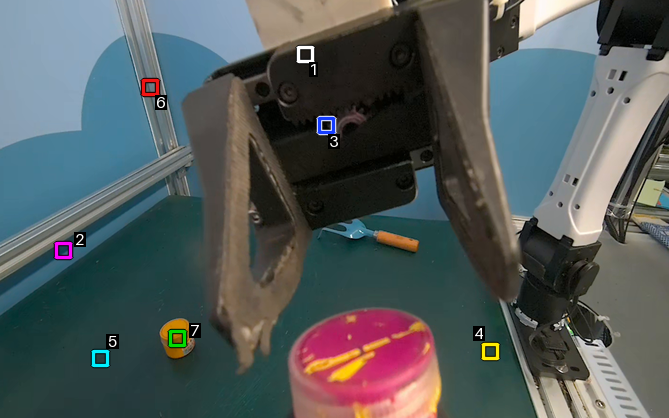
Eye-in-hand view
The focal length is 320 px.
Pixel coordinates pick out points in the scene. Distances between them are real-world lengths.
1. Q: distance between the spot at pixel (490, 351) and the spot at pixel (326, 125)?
About 40.8 cm apart.
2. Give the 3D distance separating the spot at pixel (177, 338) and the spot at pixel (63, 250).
29.3 cm
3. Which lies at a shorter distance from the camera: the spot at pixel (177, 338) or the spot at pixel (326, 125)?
Should be the spot at pixel (326, 125).
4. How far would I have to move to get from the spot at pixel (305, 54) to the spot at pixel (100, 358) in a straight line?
roughly 45.4 cm
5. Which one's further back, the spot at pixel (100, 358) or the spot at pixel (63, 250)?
It would be the spot at pixel (63, 250).
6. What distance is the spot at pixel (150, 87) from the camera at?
Around 68.0 cm.
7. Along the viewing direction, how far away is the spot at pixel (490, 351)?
Close to 40.4 cm.
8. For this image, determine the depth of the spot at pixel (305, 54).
Roughly 11.3 cm from the viewpoint.
